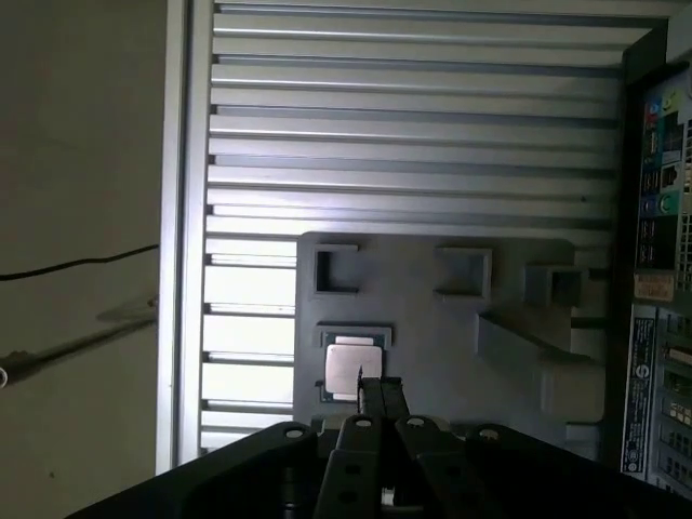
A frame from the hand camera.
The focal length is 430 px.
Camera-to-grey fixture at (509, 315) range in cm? Depth: 33.5 cm.
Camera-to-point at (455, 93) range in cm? Depth: 33.6 cm.
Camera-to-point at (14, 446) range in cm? Depth: 120.4 cm.
